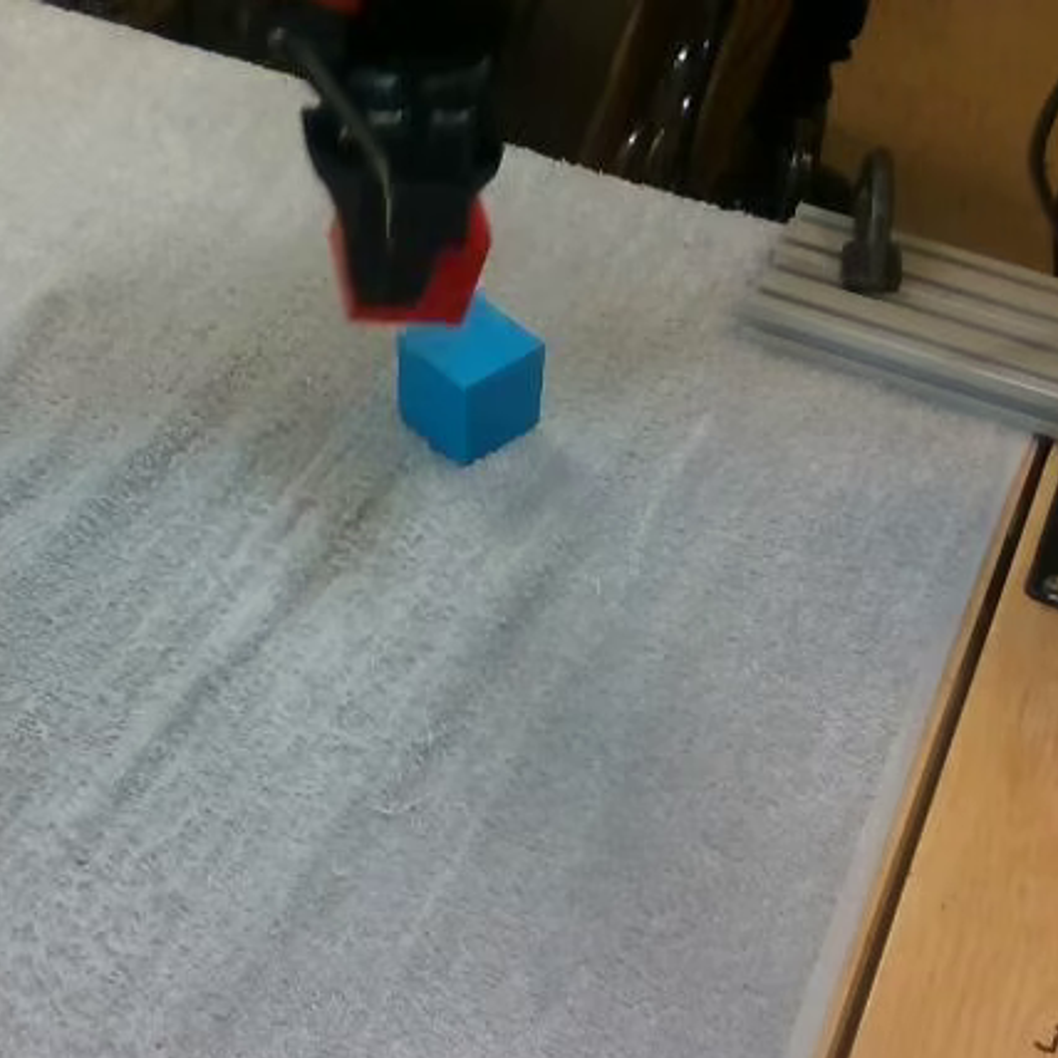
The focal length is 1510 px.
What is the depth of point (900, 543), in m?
0.533
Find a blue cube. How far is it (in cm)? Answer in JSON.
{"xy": [469, 377], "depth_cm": 53.2}
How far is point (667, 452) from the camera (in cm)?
56.4
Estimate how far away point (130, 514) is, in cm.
53.3
